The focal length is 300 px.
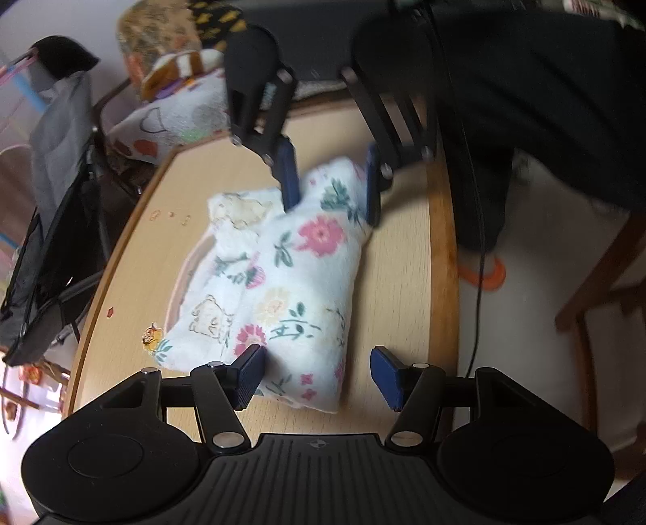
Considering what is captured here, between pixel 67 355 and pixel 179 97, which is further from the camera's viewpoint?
pixel 67 355

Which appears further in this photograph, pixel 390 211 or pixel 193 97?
pixel 193 97

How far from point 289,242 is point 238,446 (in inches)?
5.86

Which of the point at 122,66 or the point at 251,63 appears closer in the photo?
the point at 251,63

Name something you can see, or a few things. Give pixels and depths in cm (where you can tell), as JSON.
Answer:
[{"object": "quilted sofa", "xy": [174, 108], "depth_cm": 81.9}, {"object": "garment", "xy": [291, 275], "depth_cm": 17.9}, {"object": "black stroller", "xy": [53, 225]}]

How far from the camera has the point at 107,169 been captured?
102.6cm

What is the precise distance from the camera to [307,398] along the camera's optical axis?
0.487 feet

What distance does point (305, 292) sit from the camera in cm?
17.1

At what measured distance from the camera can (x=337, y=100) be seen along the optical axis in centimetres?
34.7

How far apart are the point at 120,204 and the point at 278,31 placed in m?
1.360

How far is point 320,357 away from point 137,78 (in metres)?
1.640

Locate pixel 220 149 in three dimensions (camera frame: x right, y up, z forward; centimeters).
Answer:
(-14.2, 19.0, 39.3)

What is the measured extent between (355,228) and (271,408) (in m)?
0.138

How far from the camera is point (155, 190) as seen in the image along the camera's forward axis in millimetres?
403

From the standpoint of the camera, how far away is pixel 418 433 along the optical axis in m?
0.063

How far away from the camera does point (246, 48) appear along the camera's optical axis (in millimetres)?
145

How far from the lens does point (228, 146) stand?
0.389m

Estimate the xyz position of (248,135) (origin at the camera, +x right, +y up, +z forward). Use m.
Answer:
(-0.049, 0.102, 0.191)
